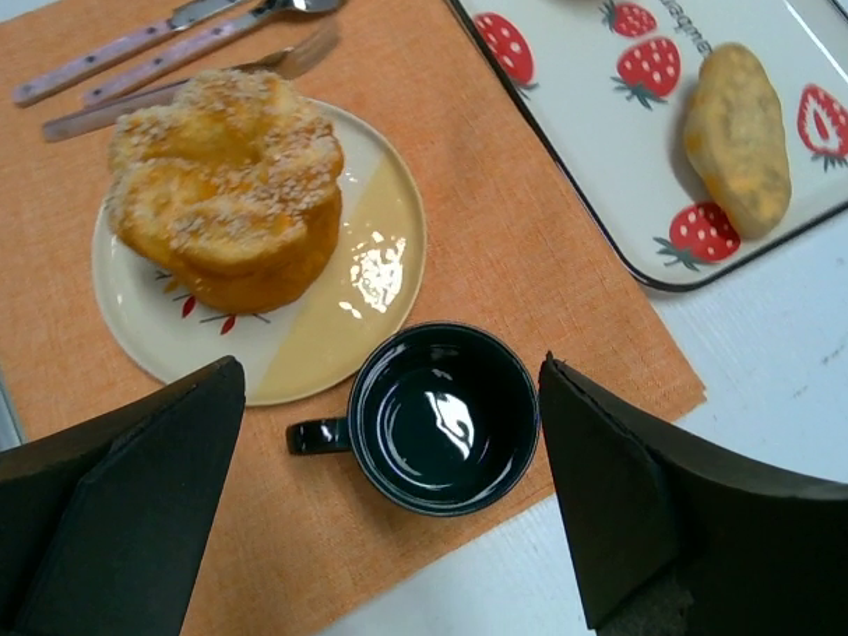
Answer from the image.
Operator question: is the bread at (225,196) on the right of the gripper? no
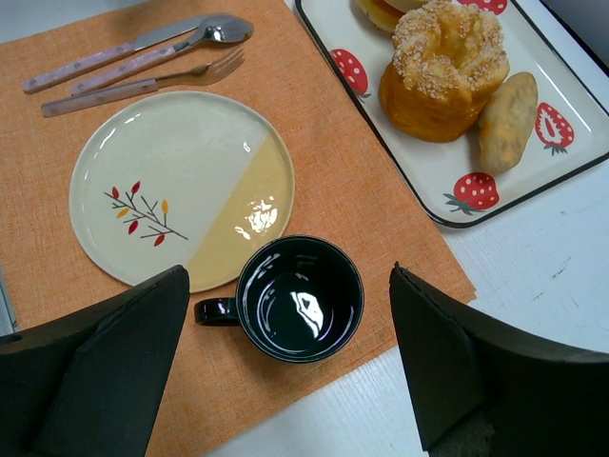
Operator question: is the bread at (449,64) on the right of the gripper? yes
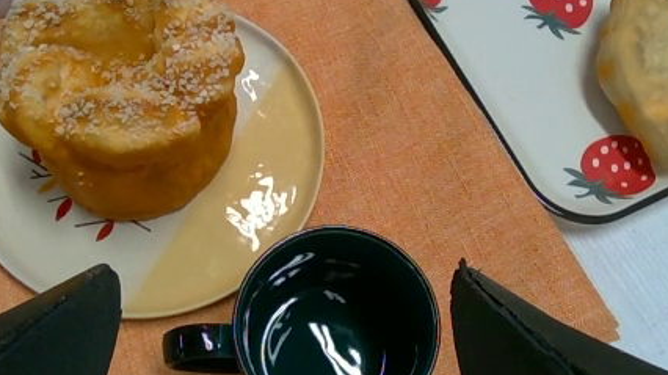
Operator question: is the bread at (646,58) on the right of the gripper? yes
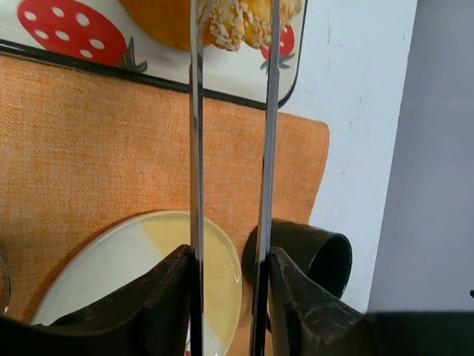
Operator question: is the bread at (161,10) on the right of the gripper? no
